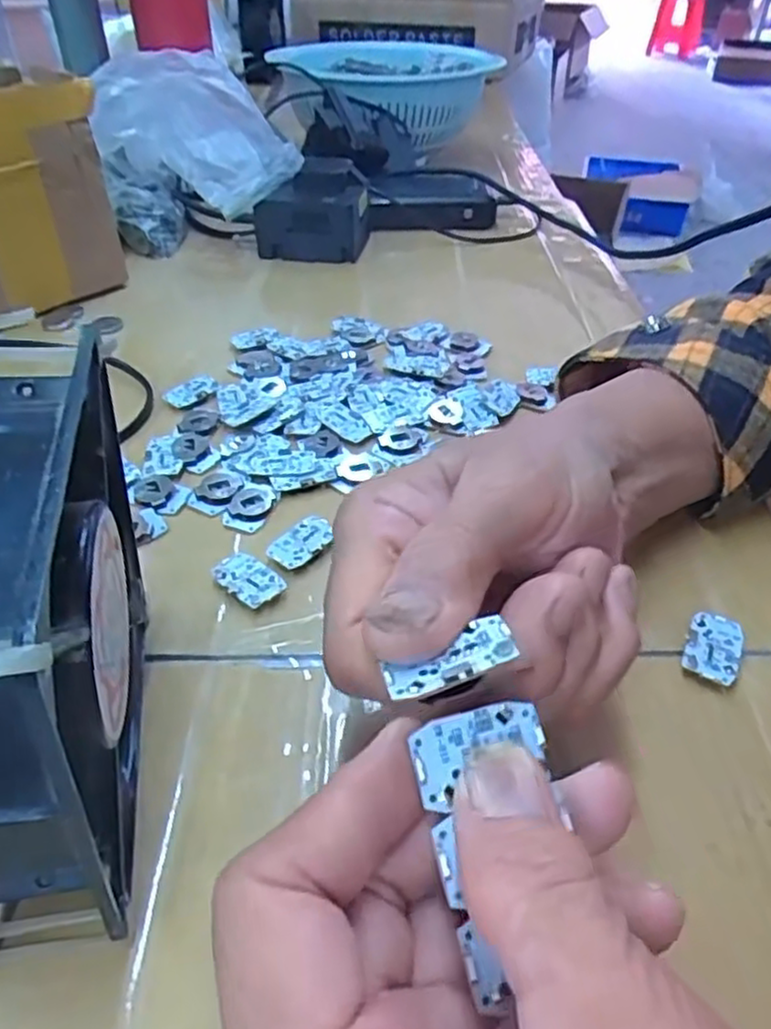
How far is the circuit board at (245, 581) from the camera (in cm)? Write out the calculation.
Opposite edges: (222, 560), (274, 600)
Physical size ≈ 2.6 cm
Size in pixels = √((274 - 222)² + (600 - 560)²) = 66 px
Focal length ≈ 710 px
Distance = focal length × physical size / size in pixels = 710 × 2.6 / 66 = 28.0 cm
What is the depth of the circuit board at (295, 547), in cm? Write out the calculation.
Opposite edges: (275, 563), (328, 521)
Physical size ≈ 2.8 cm
Size in pixels = √((328 - 275)² + (563 - 521)²) = 68 px
Distance = focal length × physical size / size in pixels = 710 × 2.8 / 68 = 29.2 cm
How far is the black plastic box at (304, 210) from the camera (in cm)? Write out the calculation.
Opposite edges: (253, 211), (368, 211)
Physical size ≈ 8.6 cm
Size in pixels = 368 - 253 = 115 px
Distance = focal length × physical size / size in pixels = 710 × 8.6 / 115 = 53.1 cm
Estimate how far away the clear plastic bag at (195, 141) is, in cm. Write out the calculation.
Opposite edges: (136, 51), (230, 219)
Physical size ≈ 13.9 cm
Size in pixels = √((230 - 136)² + (219 - 51)²) = 193 px
Distance = focal length × physical size / size in pixels = 710 × 13.9 / 193 = 51.1 cm
